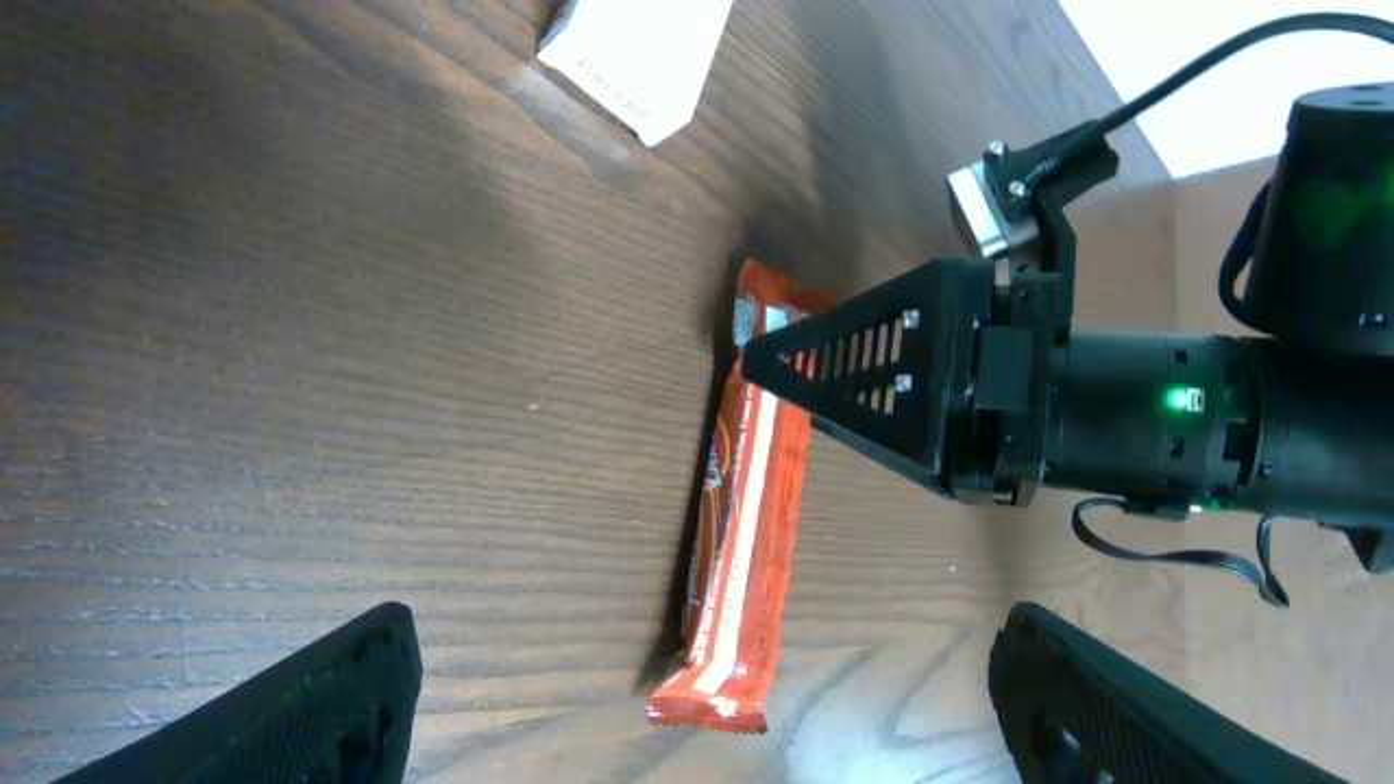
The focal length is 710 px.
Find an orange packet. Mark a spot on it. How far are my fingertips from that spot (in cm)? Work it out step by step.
Where the fingertips would meet: at (695, 643), depth ≈ 9.5 cm
Orange packet: at (708, 697), depth ≈ 25.4 cm
Forward = object depth − fingertip depth = 25.4 − 9.5 = 15.9 cm
Right of the fingertips ≈ 0.3 cm
Down from the fingertips ≈ 7.6 cm
Total distance = √(forward² + right² + down²) = √(15.9² + 0.3² + 7.6²) = 17.6 cm
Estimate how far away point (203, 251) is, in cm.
16.7
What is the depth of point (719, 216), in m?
0.296
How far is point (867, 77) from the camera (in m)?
0.385
